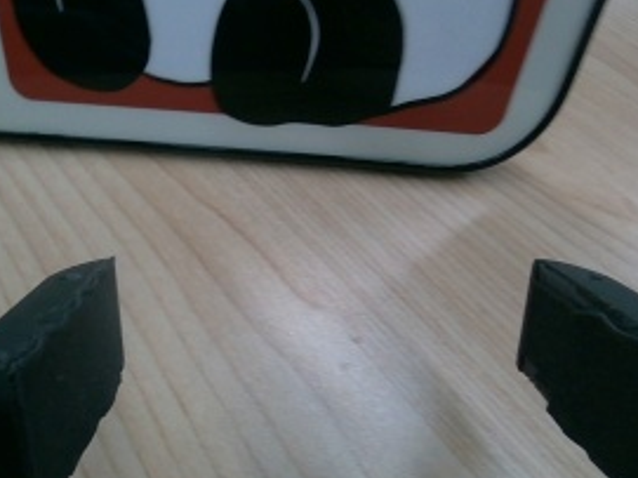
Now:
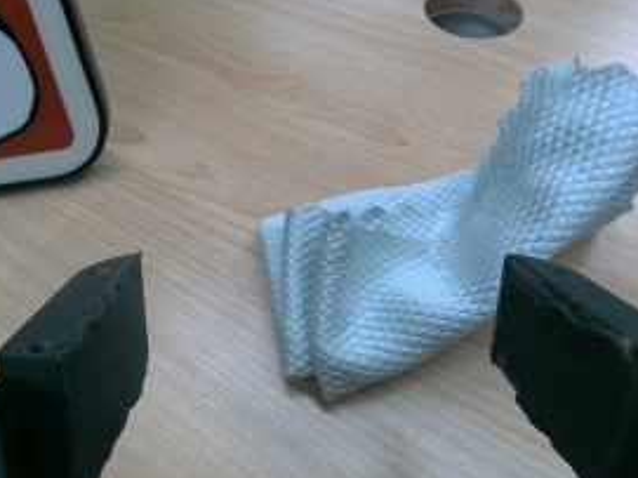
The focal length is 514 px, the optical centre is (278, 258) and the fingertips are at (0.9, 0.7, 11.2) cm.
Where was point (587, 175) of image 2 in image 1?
out of view
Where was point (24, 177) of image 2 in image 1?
[404, 160]
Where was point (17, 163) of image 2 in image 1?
[410, 139]
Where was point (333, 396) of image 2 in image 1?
out of view
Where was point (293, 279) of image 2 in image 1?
out of view
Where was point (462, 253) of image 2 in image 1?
out of view
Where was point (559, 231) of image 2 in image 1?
out of view
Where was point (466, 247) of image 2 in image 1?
out of view
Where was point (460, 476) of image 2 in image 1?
out of view
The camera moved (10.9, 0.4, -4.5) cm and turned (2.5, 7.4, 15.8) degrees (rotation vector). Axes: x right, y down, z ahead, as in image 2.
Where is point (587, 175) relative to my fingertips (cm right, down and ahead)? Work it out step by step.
Same point in image 1: out of view, so can't triangulate
Depth by eye ~ 13.6 cm
Right of the camera = (x - centre x) * depth / focal length = (587 - 278) * 13.6 / 514 = 8.2 cm
Down from the camera = (y - centre y) * depth / focal length = (175 - 258) * 13.6 / 514 = -2.2 cm
From the fingertips = (right, down, depth) - fingertips = (8.2, -2.2, 13.6) - (0.9, 0.7, 11.2) = (7.3, -2.9, 2.4) cm
Between the fingers? no
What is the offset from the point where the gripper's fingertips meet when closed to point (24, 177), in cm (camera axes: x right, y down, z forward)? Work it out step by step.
Same point in image 1: (404, 160)
Lens distortion: small
With the camera's turn undone = (404, 160) rotated by (-2.5, -7.4, -15.8) degrees = (308, 164)
Disparity in x = 308 - 24 = 284 px
Pixels from centre = 308 - 278 = 30 px
Depth = (focal length * move right - pixels from centre * move ahead) / disparity = (514 * 10.9 - 30 * (-4.5)) / 284 = (5602.6 - (-135)) / 284 = 5737.6 / 284 = 20.2 cm
Right of the camera = (x - centre x) * depth / focal length = (24 - 278) * 20.2 / 514 = -10.0 cm
Down from the camera = (y - centre y) * depth / focal length = (177 - 258) * 20.2 / 514 = -3.2 cm
From the fingertips = (right, down, depth) - fingertips = (-10.0, -3.2, 20.2) - (0.9, 0.7, 11.2) = (-10.9, -3.9, 9.0) cm
Between the fingers? no
